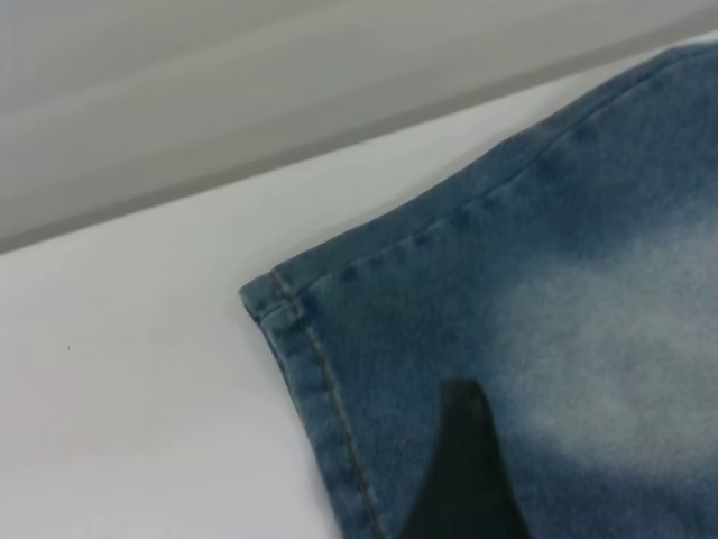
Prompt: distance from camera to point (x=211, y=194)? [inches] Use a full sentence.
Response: The distance between the lens and point (x=211, y=194) is 13.3 in.

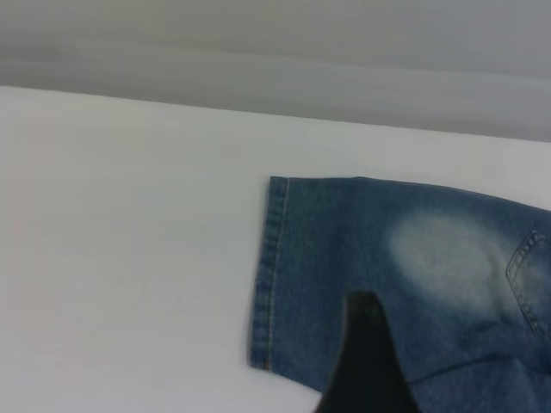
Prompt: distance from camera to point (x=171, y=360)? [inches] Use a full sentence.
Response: The distance between the lens and point (x=171, y=360) is 16.5 in.

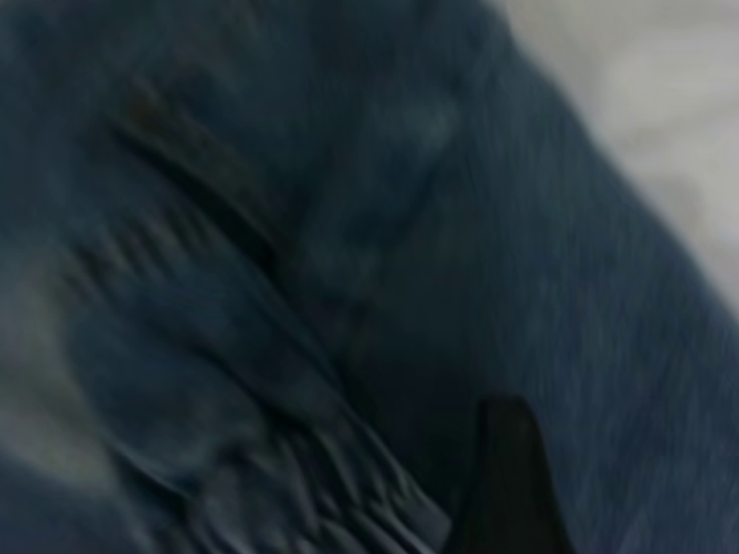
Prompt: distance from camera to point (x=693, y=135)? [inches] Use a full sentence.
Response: The distance between the lens and point (x=693, y=135) is 9.5 in.

